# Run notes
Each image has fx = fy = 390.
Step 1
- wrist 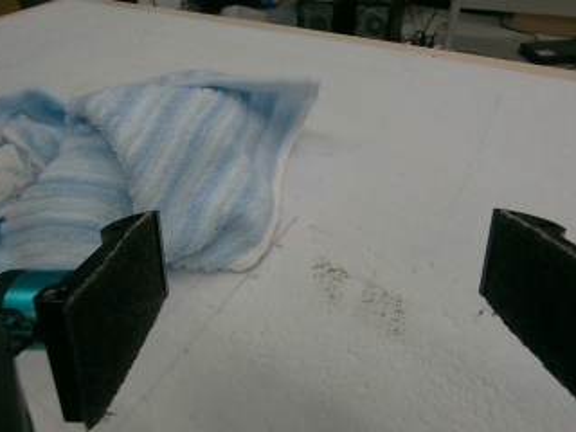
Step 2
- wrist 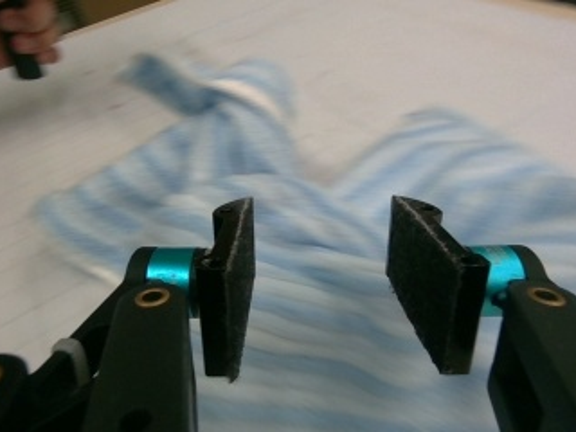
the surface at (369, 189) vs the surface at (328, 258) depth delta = 1.2 inches
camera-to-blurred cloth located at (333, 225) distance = 8.0 inches
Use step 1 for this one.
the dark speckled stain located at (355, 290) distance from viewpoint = 7.3 inches
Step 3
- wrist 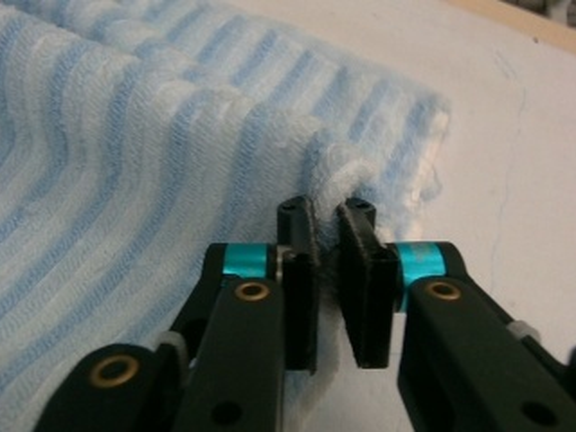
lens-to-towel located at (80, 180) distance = 4.3 inches
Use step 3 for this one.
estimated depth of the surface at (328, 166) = 3.9 inches
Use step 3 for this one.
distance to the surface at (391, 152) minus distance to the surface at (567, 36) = -3.1 inches
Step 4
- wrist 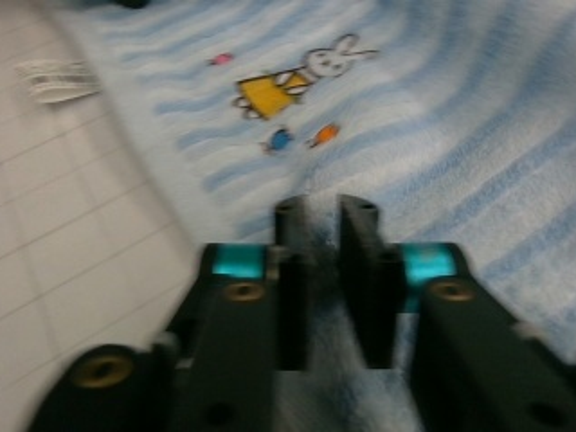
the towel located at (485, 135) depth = 5.1 inches
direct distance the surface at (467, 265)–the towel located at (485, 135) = 2.9 inches
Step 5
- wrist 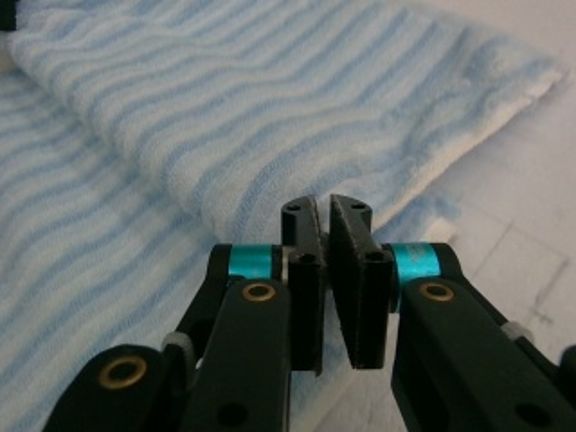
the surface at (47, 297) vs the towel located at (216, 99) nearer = The surface at (47, 297)
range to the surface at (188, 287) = 5.1 inches
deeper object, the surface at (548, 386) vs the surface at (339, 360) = The surface at (339, 360)
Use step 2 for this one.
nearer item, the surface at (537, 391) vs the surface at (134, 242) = The surface at (537, 391)
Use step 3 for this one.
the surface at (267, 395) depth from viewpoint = 1.9 inches
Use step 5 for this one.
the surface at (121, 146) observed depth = 6.8 inches
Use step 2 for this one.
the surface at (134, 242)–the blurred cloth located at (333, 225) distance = 4.4 inches
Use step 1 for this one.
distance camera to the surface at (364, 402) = 5.8 inches
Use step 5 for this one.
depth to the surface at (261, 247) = 3.3 inches
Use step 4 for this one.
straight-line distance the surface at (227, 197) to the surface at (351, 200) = 1.8 inches
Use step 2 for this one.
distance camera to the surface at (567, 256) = 7.0 inches
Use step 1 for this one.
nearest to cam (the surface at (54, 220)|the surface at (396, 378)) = The surface at (396, 378)
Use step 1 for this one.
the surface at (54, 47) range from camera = 18.2 inches
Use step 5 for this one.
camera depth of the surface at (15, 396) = 5.0 inches
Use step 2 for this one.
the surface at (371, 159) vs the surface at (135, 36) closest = The surface at (371, 159)
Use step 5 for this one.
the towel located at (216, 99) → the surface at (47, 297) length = 4.2 inches
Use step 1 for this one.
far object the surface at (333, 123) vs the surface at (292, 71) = The surface at (292, 71)
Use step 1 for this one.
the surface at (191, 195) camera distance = 7.5 inches
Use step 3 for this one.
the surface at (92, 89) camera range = 4.1 inches
